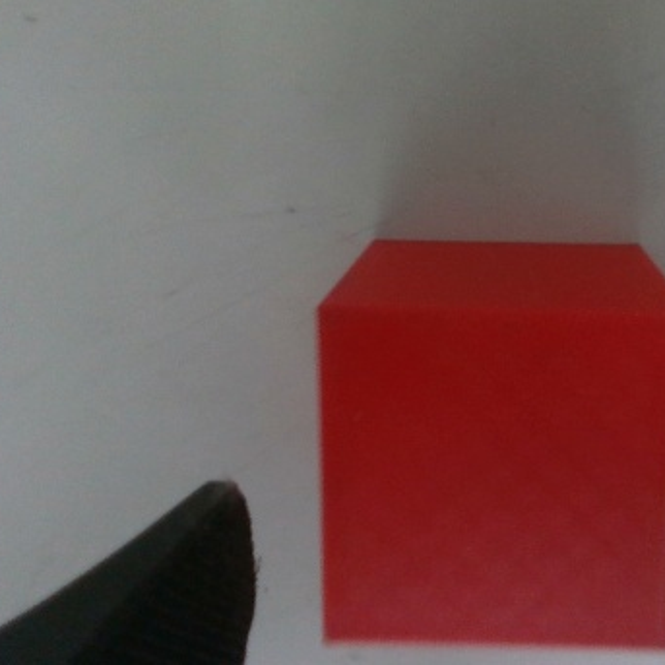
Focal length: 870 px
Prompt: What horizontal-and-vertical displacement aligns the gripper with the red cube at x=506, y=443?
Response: left: 0.1 cm; up: 1.9 cm

